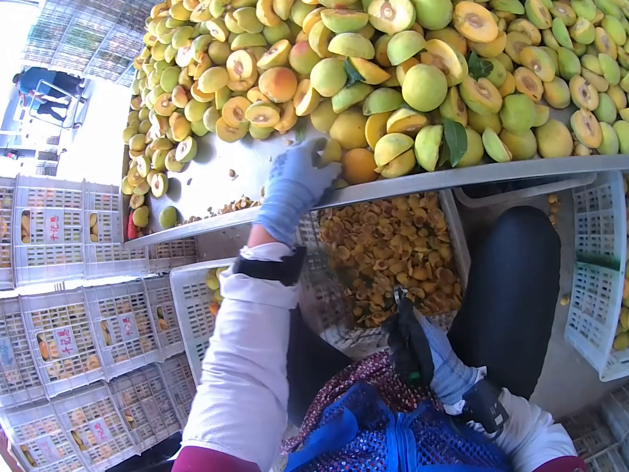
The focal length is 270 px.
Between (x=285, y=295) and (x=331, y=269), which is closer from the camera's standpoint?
(x=285, y=295)

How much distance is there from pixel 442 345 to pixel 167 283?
1045mm

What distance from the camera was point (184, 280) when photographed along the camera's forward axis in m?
0.836

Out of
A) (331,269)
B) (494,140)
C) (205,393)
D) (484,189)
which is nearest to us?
(205,393)

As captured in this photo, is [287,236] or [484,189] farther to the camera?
[484,189]

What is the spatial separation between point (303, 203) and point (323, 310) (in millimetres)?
376

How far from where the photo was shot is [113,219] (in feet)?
2.468

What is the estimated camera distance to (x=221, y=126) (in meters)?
0.460

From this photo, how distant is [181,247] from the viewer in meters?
1.057

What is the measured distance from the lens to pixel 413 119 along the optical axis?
0.297 meters

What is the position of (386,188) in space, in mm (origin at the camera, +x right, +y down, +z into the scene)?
(92, -61, 334)

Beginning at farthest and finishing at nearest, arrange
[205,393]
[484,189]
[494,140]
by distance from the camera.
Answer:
[484,189] > [494,140] > [205,393]

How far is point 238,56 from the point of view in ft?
1.239

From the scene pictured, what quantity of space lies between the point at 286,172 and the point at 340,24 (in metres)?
0.206

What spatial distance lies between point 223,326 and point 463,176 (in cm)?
34.0

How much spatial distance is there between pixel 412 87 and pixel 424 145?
73mm

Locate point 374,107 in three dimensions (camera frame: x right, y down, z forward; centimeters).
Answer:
(7.8, -16.8, 31.6)

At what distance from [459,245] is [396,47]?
34.7 centimetres

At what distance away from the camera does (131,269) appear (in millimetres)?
840

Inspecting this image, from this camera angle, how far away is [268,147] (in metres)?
0.471

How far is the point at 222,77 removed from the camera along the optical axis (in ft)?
1.331

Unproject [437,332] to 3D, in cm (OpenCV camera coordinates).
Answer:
(16.1, 12.6, 31.0)

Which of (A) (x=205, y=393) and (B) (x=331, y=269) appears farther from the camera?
(B) (x=331, y=269)
